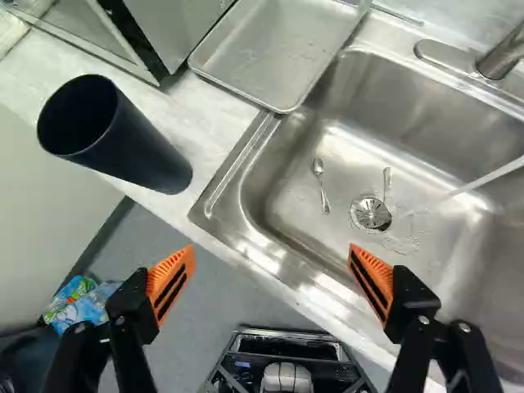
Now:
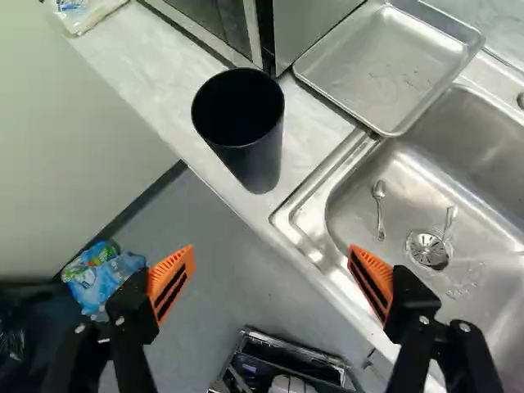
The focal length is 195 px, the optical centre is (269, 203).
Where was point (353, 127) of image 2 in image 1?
[257, 110]
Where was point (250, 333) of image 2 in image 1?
[243, 331]
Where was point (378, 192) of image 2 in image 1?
[316, 168]
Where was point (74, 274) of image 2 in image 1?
[56, 313]
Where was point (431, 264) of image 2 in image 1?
[377, 225]
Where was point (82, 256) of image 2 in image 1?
[60, 295]
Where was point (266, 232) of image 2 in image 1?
[187, 230]
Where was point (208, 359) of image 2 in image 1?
[208, 365]
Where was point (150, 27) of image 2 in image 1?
[52, 52]
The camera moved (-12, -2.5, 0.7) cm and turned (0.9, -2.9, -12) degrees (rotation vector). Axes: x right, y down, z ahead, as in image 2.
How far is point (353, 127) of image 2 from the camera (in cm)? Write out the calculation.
Same point in image 1: (257, 110)
Lens distortion: small
With the camera's turn undone = (257, 110) rotated by (-0.9, 2.9, 12) degrees = (286, 114)
Disparity in x = 286 - 353 = -67 px
Pixels from centre = 286 - 269 = 17 px
Depth = (focal length * move right - pixels from centre * move ahead) / disparity = (195 * (-12) - 17 * 0.7) / (-67) = (-2340 - 11.9) / (-67) = -2351.9 / (-67) = 35.1 cm
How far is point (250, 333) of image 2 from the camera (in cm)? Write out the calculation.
Same point in image 1: (243, 331)
Lens distortion: small
With the camera's turn undone = (243, 331) rotated by (-0.9, 2.9, 12) degrees = (226, 327)
Disparity in x = 226 - 250 = -24 px
Pixels from centre = 226 - 269 = -43 px
Depth = (focal length * move right - pixels from centre * move ahead) / disparity = (195 * (-12) - (-43) * 0.7) / (-24) = (-2340 - (-30.1)) / (-24) = -2309.9 / (-24) = 96.2 cm
